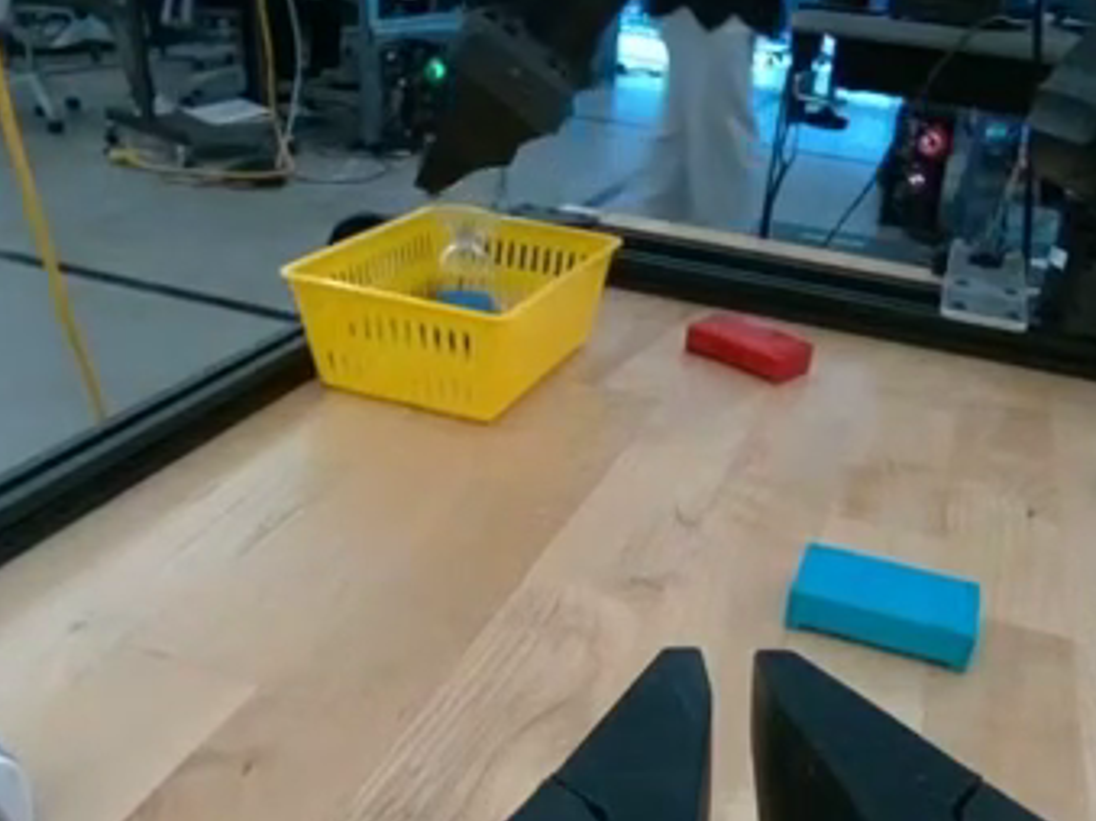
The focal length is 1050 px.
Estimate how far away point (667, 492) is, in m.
0.434
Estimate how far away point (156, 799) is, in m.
0.266
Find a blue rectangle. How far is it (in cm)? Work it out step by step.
Pixel: (881, 602)
Endpoints: (793, 582), (978, 629)
Size in the image = √((978 − 793)² + (629 − 582)²) = 191 px
Actual size ≈ 6.1 cm
Distance = focal length × actual size / size in the image = 1050 × 6.1 / 191 = 33.5 cm
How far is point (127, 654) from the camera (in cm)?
31.5
